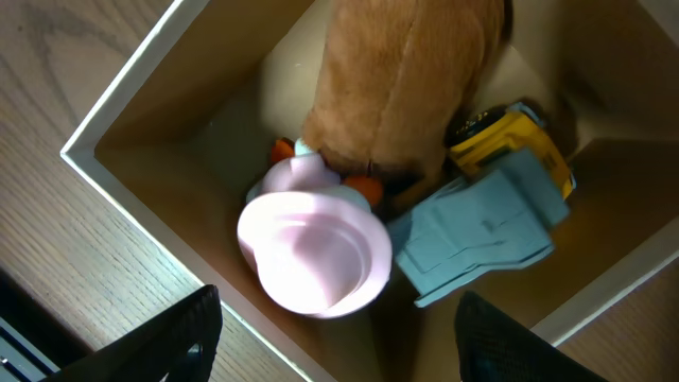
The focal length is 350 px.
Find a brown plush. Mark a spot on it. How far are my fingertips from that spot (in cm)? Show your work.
Where the fingertips would meet: pixel (335, 316), depth ≈ 9.5 cm
Brown plush: pixel (411, 48), depth ≈ 12.7 cm
Forward = object depth − fingertip depth = 12.7 − 9.5 = 3.2 cm
Right of the fingertips ≈ 2.8 cm
Down from the fingertips ≈ -8.7 cm
Total distance = √(forward² + right² + down²) = √(3.2² + 2.8² + (-8.7)²) = 9.7 cm
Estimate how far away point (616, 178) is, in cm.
16.7
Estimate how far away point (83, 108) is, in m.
0.228
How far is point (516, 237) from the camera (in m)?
0.148
